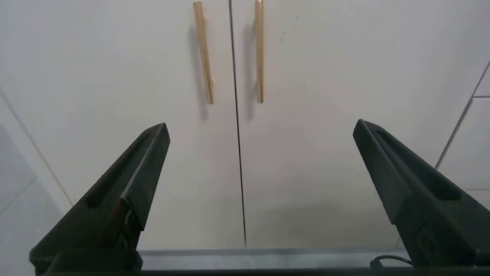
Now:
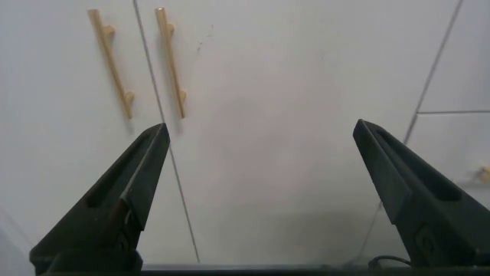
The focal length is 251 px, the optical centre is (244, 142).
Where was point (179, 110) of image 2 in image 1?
[259, 95]
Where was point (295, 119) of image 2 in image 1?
[360, 104]
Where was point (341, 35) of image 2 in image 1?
[413, 25]
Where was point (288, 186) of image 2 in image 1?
[342, 169]
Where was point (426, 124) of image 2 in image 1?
[478, 107]
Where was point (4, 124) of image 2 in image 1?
[85, 112]
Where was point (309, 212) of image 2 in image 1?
[358, 195]
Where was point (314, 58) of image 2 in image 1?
[385, 46]
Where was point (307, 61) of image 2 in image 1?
[378, 49]
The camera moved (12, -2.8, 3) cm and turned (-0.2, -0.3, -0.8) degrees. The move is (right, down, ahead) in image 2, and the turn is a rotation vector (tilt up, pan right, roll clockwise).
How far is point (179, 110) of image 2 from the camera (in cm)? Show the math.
In image 1: (259, 95)
Lens distortion: small
Corrected for the turn = (259, 95) rotated by (0.2, 0.3, 0.8) degrees = (261, 94)
Parallax in x = 261 − 179 = 82 px
Pixels from centre = 261 − 244 = 17 px
Depth = (focal length × move right − pixels from centre × move ahead) / parallax = (251 × 12 − 17 × 3) / 82 = (3012 − 51) / 82 = 2961 / 82 = 36.1 cm
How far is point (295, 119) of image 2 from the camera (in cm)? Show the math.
In image 1: (360, 104)
Lens distortion: small
Corrected for the turn = (360, 104) rotated by (0.2, 0.3, 0.8) degrees = (362, 105)
Parallax in x = 362 − 295 = 67 px
Pixels from centre = 362 − 244 = 118 px
Depth = (focal length × move right − pixels from centre × move ahead) / parallax = (251 × 12 − 118 × 3) / 67 = (3012 − 354) / 67 = 2658 / 67 = 39.7 cm
